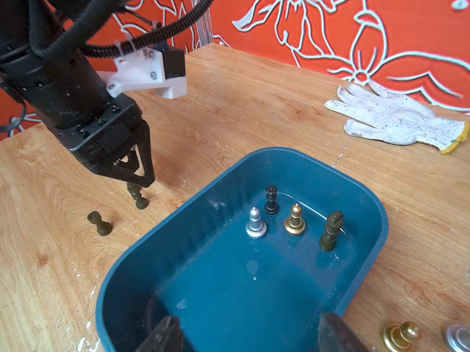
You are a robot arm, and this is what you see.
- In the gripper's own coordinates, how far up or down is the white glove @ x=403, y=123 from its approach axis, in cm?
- I'd say 0.9cm up.
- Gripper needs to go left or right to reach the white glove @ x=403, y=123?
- That's right.
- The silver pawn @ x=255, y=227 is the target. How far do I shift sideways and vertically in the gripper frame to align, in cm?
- It's 0.5cm right and 7.4cm down in the gripper's frame.
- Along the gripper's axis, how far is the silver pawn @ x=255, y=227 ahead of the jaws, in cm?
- The silver pawn @ x=255, y=227: 17.3cm.
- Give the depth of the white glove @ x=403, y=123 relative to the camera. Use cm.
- 38.4cm from the camera.
